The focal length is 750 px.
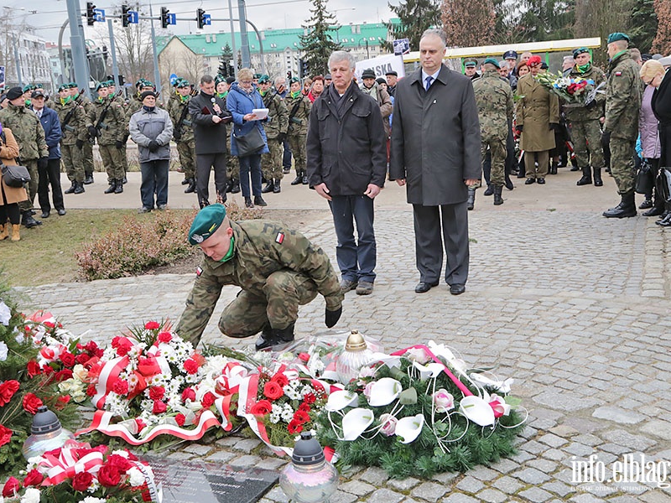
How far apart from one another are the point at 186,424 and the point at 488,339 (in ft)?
8.06

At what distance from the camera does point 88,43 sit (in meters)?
37.2

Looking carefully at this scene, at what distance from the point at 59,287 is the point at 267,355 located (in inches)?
169

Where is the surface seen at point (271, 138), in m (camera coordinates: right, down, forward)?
(-1.24, -2.18, 14.56)

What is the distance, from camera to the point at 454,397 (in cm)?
397

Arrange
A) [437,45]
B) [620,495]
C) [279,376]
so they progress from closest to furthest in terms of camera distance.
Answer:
[620,495], [279,376], [437,45]

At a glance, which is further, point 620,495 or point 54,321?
point 54,321

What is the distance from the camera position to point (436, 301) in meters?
6.81

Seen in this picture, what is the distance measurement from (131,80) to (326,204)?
5738cm

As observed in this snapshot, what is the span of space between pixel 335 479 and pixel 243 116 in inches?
364

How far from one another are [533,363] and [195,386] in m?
2.26

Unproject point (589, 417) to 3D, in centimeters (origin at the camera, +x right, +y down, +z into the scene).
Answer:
(142, 93, 423)

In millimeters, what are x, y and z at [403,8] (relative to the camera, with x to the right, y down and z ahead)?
(4193, -15085, 46899)

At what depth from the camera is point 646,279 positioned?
7001 mm

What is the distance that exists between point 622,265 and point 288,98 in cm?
1046

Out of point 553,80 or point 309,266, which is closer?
point 309,266

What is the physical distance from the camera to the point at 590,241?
884 centimetres

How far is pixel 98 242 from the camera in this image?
9246 mm

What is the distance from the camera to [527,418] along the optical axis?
4232mm

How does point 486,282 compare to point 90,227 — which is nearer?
point 486,282

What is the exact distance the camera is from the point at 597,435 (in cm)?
400

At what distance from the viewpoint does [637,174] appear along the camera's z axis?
10.3 metres

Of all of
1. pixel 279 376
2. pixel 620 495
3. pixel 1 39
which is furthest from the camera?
pixel 1 39
